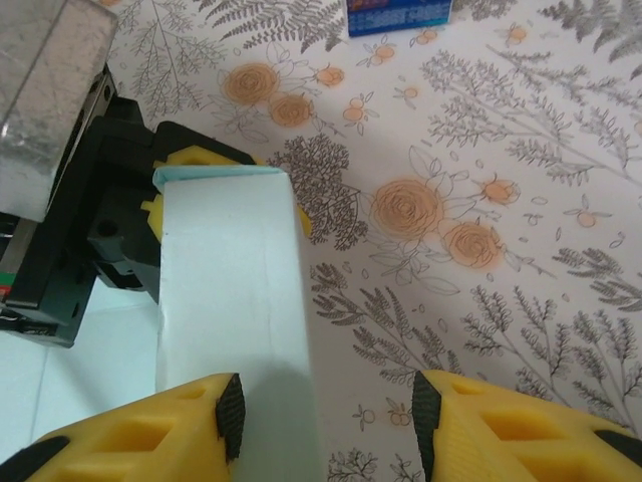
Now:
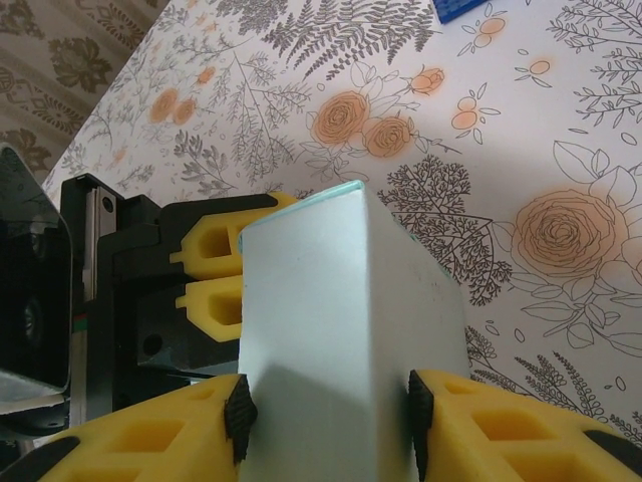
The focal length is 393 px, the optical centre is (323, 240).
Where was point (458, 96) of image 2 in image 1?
[351, 96]
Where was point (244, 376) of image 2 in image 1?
on the gripper
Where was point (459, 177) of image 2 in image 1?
[342, 155]
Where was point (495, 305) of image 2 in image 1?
[351, 251]
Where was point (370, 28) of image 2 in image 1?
[290, 18]
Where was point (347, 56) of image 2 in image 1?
[266, 34]
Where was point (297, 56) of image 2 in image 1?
[217, 17]
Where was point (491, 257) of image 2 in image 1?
[354, 217]
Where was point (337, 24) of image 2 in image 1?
[261, 3]
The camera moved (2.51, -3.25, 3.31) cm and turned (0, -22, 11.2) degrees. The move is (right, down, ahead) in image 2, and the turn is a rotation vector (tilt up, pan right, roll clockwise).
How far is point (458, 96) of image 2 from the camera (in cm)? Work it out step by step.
Same point in image 1: (351, 96)
Lens distortion: small
Corrected for the turn = (351, 96) rotated by (0, 22, -11.2) degrees = (481, 64)
Shift in y = 64 - 96 = -32 px
Pixels from centre = 64 - 240 = -176 px
Depth = (focal length * move down - pixels from centre * move ahead) / shift = (393 * (-3.25) - (-176) * 3.31) / (-32) = (-1277.25 - (-582.56)) / (-32) = -694.69 / (-32) = 21.7 cm
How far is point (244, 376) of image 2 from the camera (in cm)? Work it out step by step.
Same point in image 1: it moves with the camera, so can't triangulate
Estimated depth ~ 8.7 cm
